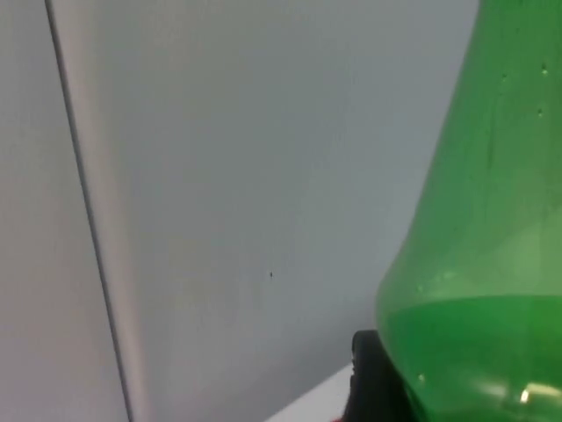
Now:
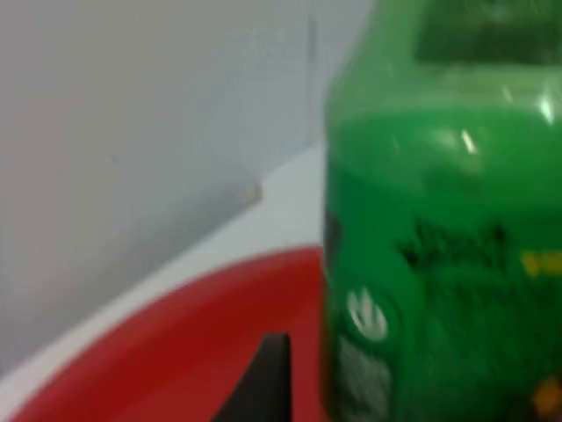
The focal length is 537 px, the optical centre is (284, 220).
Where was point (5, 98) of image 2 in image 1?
[175, 227]
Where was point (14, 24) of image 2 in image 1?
[187, 162]
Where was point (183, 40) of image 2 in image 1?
[345, 159]
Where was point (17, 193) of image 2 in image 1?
[178, 313]
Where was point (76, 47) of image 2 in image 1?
[242, 177]
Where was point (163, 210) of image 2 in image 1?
[316, 324]
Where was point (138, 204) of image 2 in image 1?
[291, 318]
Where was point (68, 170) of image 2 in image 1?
[226, 288]
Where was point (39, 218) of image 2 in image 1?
[196, 335]
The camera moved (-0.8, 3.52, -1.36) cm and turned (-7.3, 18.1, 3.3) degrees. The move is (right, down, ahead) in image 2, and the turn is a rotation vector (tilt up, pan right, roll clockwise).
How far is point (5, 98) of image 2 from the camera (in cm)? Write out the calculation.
Same point in image 1: (175, 227)
Lens distortion: small
Without the rotation = (175, 227) rotated by (7.3, -18.1, -3.3) degrees = (-24, 167)
Parallax in y = 167 - 98 = 69 px
Pixels from centre = 167 - 220 = -53 px
Depth = (focal length · move down - pixels from centre · move ahead) / parallax = (537 · 3.52 - (-53) · (-1.36)) / 69 = (1890.24 - 72.08) / 69 = 1818.16 / 69 = 26.4 cm
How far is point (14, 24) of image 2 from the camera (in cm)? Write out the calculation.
Same point in image 1: (187, 162)
Lens distortion: small
Without the rotation = (187, 162) rotated by (7.3, -18.1, -3.3) degrees = (-17, 91)
Parallax in y = 91 - 24 = 67 px
Pixels from centre = 91 - 220 = -129 px
Depth = (focal length · move down - pixels from centre · move ahead) / parallax = (537 · 3.52 - (-129) · (-1.36)) / 67 = (1890.24 - 175.44) / 67 = 1714.8 / 67 = 25.6 cm
